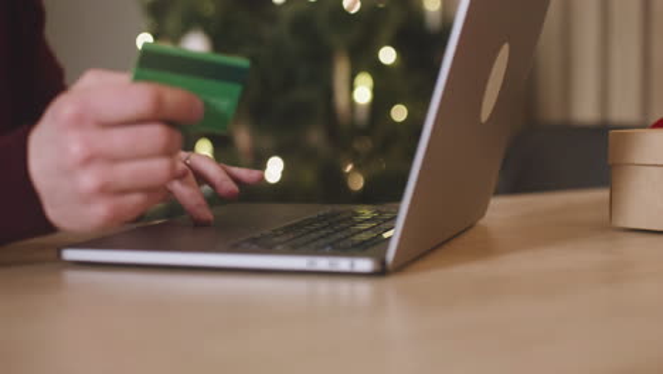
need width of the green credit card at (197, 81) -> roughly 7.6 centimeters
Give me the depth of the green credit card at (197, 81). -> roughly 78.6 centimeters
